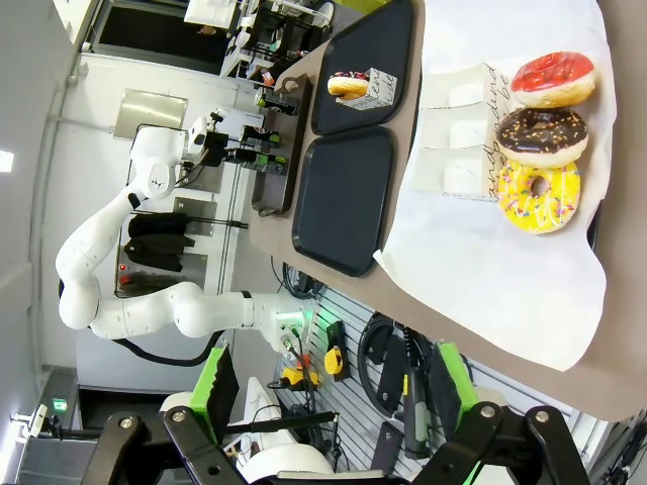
> Am I right that the point at [186, 51] is closer to the camera than the point at [8, 165], or not? (Y/N)
N
> Let me know the depth of the point at [261, 227]. Give it in inches.
40.3 inches
> Which is farther away in this picture, the point at [55, 245] or the point at [320, 90]?
the point at [55, 245]
